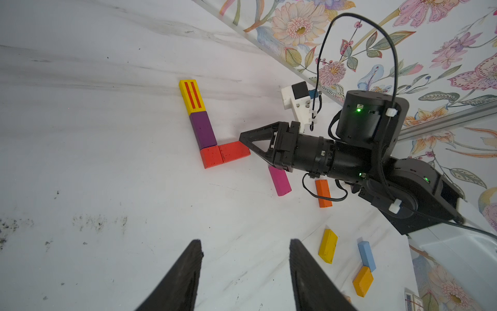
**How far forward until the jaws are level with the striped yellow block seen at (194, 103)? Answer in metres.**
0.239 m

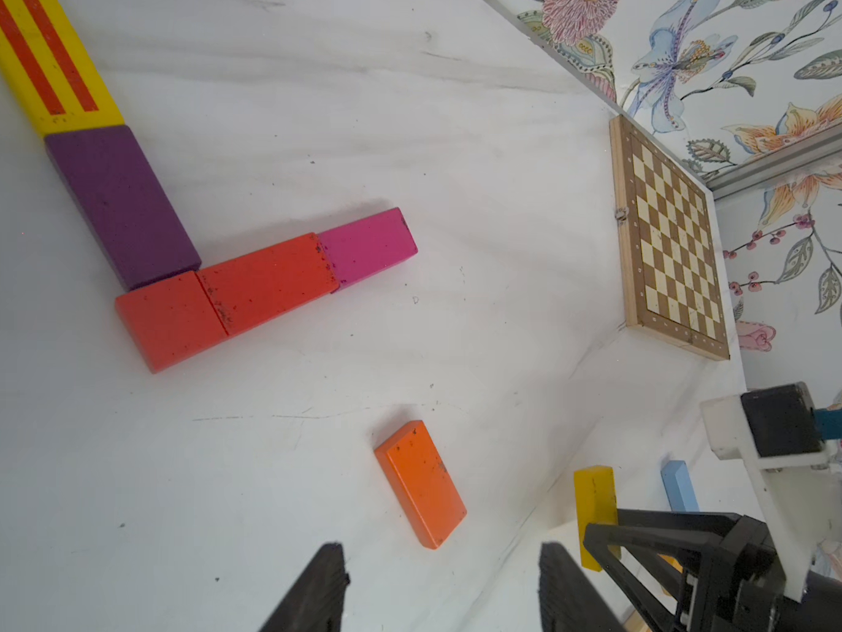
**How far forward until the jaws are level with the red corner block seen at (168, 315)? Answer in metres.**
0.089 m

